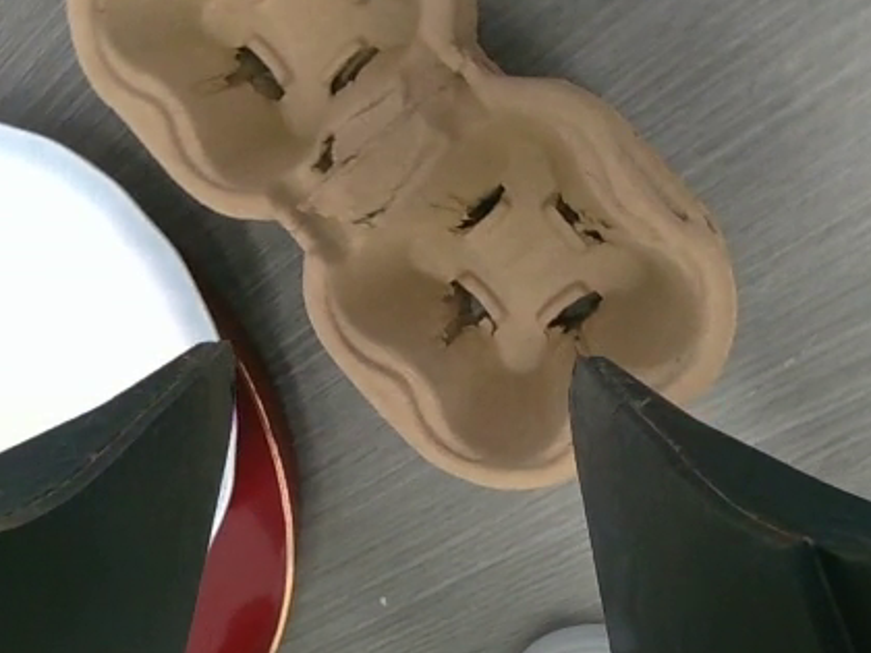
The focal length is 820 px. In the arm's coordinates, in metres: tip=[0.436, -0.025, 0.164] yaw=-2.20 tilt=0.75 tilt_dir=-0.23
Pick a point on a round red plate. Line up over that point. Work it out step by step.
Round red plate: at (247, 585)
Where the gripper would land: (533, 265)
Error right in the image: about -0.124 m
Error up in the image: about -0.153 m
Image right, in the arm's axes = (cos(yaw), sin(yaw)) = (cos(-2.20), sin(-2.20)) = (-0.589, -0.808)
Image up, in the arm's axes = (-sin(yaw), cos(yaw)) = (0.808, -0.589)
Move = error right * image right + error up * image up = -0.124 * (-0.589, -0.808) + (-0.153) * (0.808, -0.589) = (-0.051, 0.190) m
New position = tip + move = (0.436, -0.025) + (-0.051, 0.190) = (0.385, 0.165) m
Length of the move = sqrt((-0.051)^2 + 0.190^2) = 0.197 m
Lined up before the move (within 0.02 m)? 0.197 >= 0.02, so no
